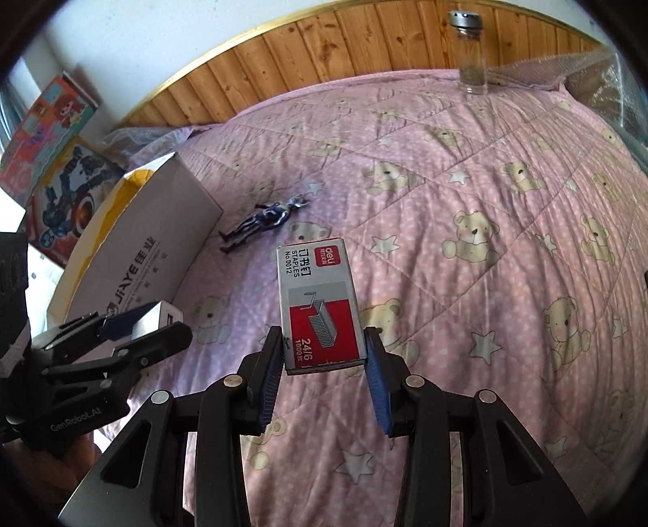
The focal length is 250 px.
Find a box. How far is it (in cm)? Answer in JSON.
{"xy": [320, 319], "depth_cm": 11.2}
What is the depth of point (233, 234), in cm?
30.0
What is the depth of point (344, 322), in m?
0.111
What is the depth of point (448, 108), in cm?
32.0
